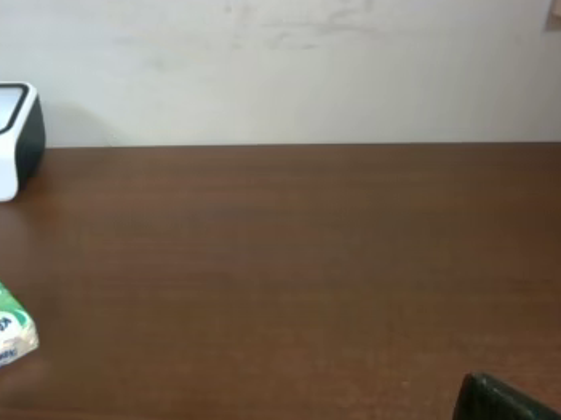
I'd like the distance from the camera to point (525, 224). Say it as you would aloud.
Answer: Forty-nine centimetres.
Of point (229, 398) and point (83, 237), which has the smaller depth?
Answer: Point (229, 398).
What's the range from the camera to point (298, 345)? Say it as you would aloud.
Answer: Thirty-four centimetres.
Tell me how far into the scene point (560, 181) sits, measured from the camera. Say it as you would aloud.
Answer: Fifty-seven centimetres.
